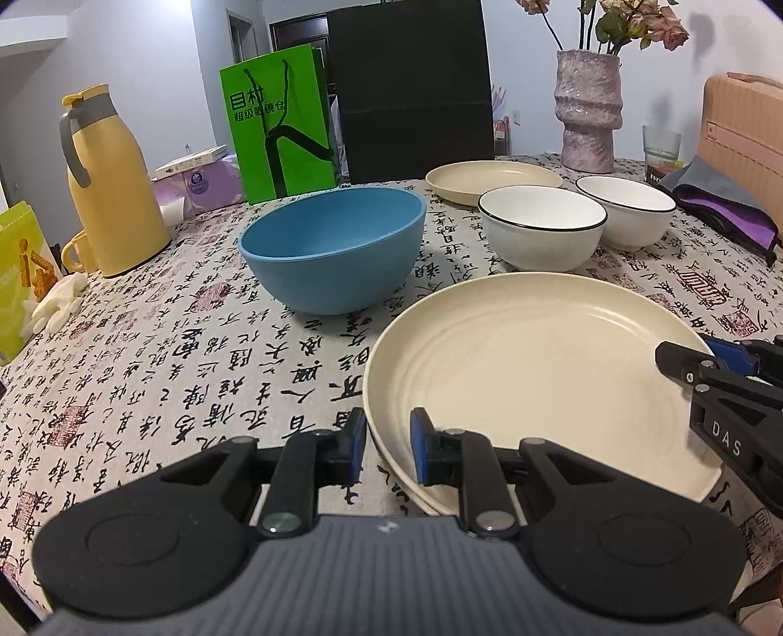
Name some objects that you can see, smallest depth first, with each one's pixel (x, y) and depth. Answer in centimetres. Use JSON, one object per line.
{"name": "blue bowl", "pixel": [345, 250], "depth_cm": 22.6}
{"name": "white bowl", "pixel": [533, 228], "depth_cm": 25.7}
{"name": "white bowl", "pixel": [640, 214], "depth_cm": 28.2}
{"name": "yellow thermos jug", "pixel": [119, 212], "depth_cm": 44.1}
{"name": "ceramic vase", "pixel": [588, 102], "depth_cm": 50.9}
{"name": "yellow mug", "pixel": [86, 262], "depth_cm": 53.3}
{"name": "green paper bag", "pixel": [276, 102], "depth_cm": 54.2}
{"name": "purple tissue box", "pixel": [218, 184], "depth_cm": 64.4}

